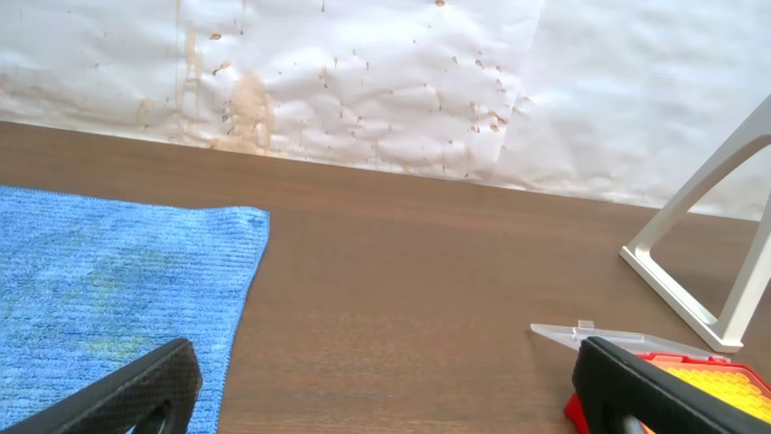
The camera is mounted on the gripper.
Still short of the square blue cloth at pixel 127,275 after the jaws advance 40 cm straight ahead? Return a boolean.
false
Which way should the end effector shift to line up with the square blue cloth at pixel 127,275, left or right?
left
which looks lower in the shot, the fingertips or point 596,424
point 596,424
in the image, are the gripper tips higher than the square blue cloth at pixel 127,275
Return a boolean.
false
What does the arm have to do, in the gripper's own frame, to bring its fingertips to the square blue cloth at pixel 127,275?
22.8 cm left; 11.9 cm down; 19.1 cm forward
